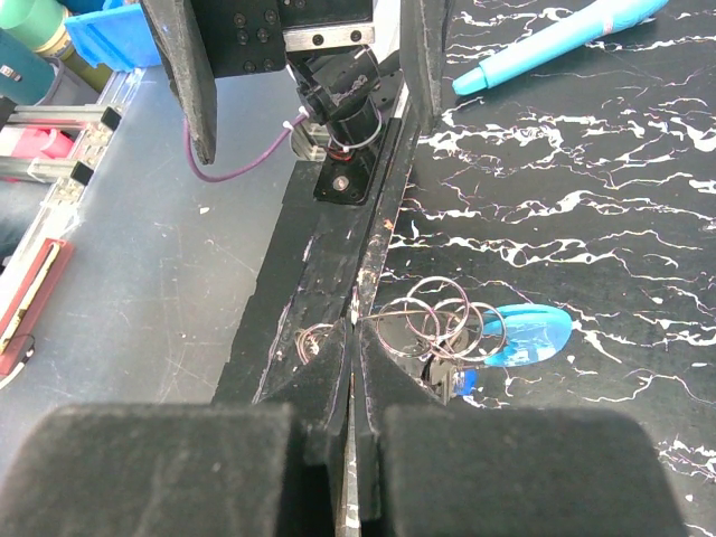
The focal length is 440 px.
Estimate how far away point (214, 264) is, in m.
0.558
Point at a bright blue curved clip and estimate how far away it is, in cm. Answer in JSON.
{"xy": [538, 329], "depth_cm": 40.1}
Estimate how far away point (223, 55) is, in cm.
22.0
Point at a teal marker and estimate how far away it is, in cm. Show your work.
Location: (605, 17)
Opposite edges: (552, 25), (564, 53)
Size in pixels = √((564 − 552)² + (53 − 25)²) = 30 px
Actual size ≈ 3.3 cm
Distance from the camera = focal length × actual size / size in pixels = 440 × 3.3 / 30 = 48.4 cm
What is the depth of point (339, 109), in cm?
44.8
